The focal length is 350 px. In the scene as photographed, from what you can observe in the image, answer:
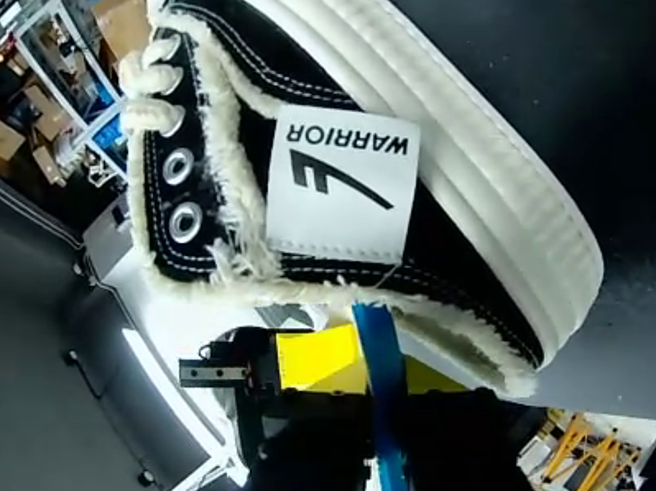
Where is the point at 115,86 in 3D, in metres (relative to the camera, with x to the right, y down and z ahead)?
(-1.690, -1.161, 2.092)

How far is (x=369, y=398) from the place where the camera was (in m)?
0.09

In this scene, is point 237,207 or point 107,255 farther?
point 107,255

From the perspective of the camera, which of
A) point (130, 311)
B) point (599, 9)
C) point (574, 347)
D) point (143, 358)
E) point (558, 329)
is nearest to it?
point (599, 9)

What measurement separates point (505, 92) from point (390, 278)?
60 mm

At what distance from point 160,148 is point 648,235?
0.493 feet

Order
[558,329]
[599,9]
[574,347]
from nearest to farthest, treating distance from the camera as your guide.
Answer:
[599,9] < [558,329] < [574,347]

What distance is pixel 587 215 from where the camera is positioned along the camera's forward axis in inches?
3.26

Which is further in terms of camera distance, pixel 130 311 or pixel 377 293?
pixel 130 311

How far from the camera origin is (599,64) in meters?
0.05

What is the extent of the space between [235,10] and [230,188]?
63 mm

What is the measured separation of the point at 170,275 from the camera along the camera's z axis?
87 mm

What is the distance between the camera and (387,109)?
86 millimetres

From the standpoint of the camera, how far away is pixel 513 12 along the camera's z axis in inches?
2.30

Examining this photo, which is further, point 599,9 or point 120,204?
point 120,204

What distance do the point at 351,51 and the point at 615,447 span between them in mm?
3390

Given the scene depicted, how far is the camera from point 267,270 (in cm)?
8.2

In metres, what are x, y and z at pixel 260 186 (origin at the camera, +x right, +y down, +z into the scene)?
(-0.017, -0.015, 0.086)

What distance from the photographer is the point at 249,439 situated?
0.20m

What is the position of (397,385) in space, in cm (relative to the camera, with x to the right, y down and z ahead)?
(1.8, 4.0, 9.1)

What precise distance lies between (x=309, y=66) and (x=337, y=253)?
2.14 inches

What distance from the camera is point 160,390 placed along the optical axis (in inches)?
108.18

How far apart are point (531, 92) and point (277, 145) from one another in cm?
6.7
